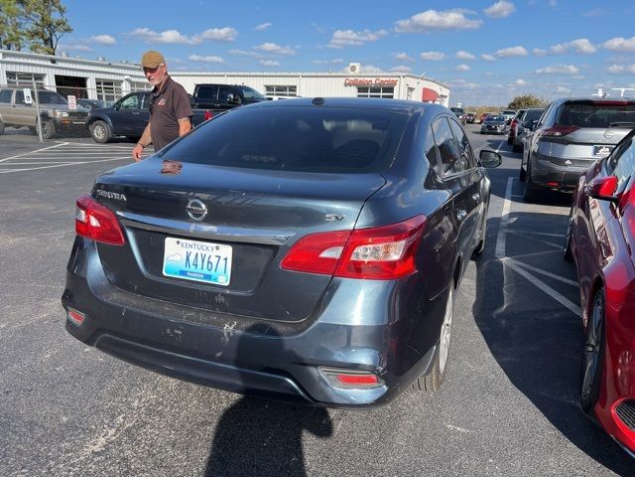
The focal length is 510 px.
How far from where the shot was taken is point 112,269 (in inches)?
94.7

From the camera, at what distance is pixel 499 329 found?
374 cm

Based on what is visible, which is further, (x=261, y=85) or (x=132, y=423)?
(x=261, y=85)

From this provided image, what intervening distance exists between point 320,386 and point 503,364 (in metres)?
1.65

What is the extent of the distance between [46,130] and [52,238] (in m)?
14.4

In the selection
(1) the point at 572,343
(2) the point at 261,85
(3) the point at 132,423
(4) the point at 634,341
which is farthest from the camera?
(2) the point at 261,85

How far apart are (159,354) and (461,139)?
2891 mm

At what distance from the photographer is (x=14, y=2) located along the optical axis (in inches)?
1690

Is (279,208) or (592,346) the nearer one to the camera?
(279,208)

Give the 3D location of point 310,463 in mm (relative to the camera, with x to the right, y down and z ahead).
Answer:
(-33, 1010, 2275)

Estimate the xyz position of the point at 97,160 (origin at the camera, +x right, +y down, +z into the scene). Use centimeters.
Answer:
(-577, -205, 1330)

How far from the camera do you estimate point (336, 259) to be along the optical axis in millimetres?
2012

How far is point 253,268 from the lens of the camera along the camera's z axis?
2.11m

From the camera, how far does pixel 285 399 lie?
7.00 ft

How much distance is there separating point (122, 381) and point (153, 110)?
3306 mm

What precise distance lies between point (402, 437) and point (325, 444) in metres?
0.38

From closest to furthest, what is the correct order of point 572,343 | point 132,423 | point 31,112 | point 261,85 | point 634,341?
point 634,341, point 132,423, point 572,343, point 31,112, point 261,85

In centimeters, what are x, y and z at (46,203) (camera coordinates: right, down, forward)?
(-410, -53, 765)

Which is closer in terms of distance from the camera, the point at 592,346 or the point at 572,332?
the point at 592,346

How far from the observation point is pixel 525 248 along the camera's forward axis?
19.4 feet

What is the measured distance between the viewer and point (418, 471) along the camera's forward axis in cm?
224

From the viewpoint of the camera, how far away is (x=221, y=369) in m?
2.17

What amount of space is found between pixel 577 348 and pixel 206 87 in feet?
52.4
